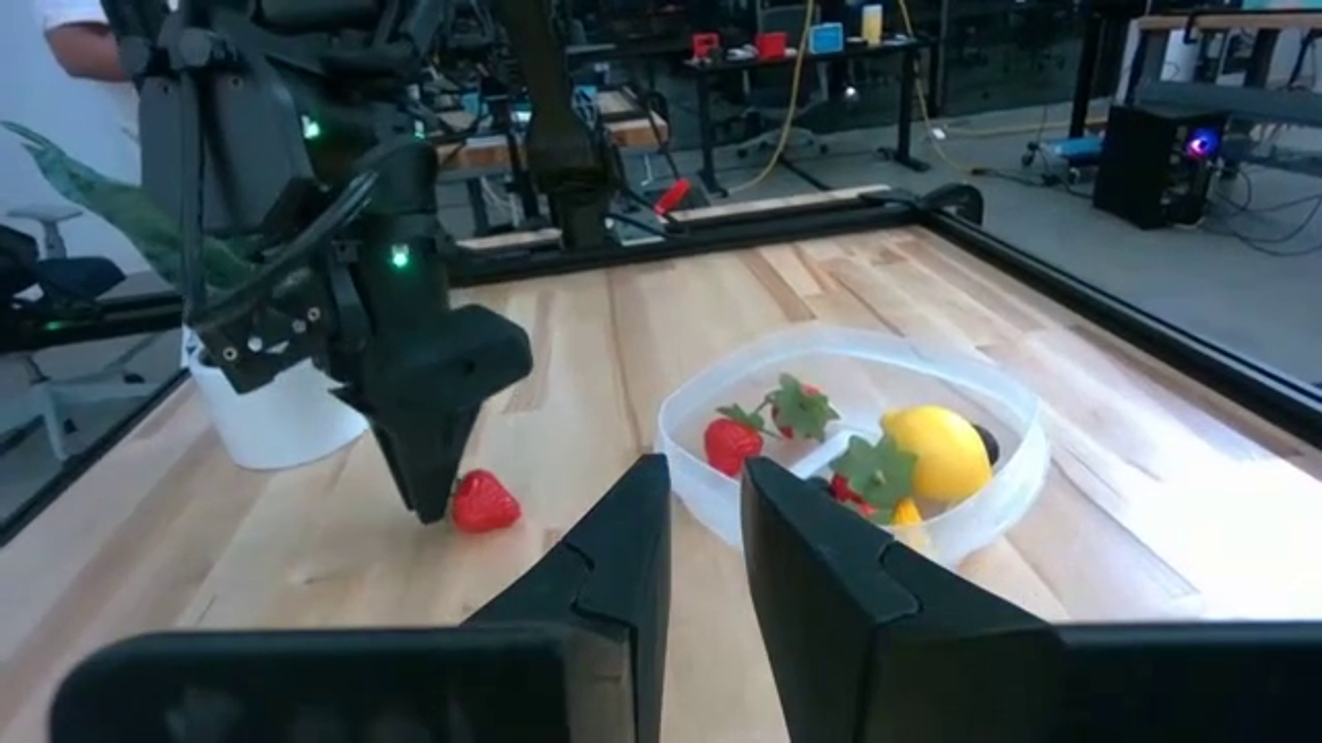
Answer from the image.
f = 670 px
Operator: An arm moving in from the image's left side grabs the first object it reaches horizontally. Which is it, the strawberry at (484, 508) or the yellow lemon at (930, 430)?
Options: the yellow lemon | the strawberry
Robot: the strawberry
Operator: To centre the smooth white round pot at (281, 424) in the next shot, should the wrist yaw left or right?
Options: left | right
Robot: left
Operator: Looking through the camera, which side of the yellow lemon at (930, 430) does the strawberry at (484, 508) not sit on, right or left?
Options: left | right
Robot: right
